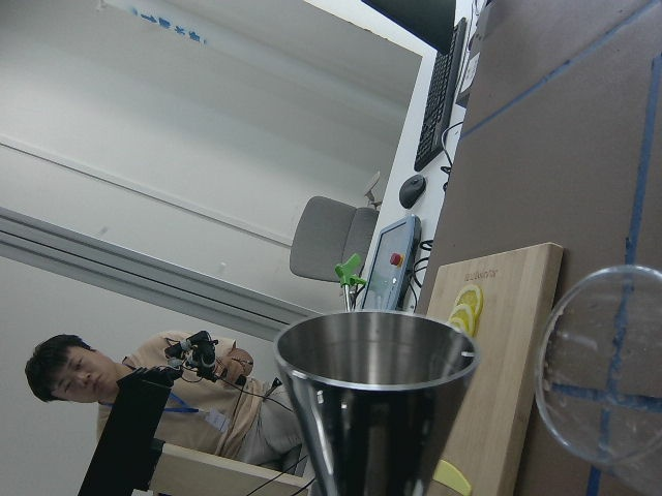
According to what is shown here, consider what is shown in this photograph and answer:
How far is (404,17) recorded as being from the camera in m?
0.93

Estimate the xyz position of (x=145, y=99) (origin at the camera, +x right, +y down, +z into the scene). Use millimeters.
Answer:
(-1032, -839, 2665)

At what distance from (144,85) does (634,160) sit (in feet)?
8.96

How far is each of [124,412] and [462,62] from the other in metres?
1.25

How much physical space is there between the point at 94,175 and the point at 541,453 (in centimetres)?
260.2

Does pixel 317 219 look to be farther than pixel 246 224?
No

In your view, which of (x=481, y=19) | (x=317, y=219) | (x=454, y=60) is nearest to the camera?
(x=481, y=19)

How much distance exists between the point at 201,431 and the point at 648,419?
1.67 metres

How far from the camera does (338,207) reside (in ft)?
7.89

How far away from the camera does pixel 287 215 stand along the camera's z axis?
2769 mm

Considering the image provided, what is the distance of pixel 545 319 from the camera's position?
1.546 ft

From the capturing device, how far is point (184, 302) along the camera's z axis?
666mm

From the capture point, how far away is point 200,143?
2706 millimetres

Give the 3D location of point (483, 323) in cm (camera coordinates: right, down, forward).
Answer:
(17.4, 8.4, 55.1)

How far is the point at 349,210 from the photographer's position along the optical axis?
7.920 ft

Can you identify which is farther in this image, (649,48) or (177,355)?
(177,355)

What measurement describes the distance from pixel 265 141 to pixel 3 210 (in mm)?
2263

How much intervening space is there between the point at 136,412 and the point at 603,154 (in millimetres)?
1154

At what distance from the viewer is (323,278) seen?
7.410 ft

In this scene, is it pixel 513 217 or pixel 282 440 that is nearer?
pixel 513 217

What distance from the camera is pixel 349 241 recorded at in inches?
92.30

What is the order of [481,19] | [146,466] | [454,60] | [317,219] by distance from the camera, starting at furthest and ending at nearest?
[317,219], [454,60], [146,466], [481,19]

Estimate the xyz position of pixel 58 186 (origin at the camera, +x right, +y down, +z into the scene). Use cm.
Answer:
(-140.5, -33.1, 247.1)
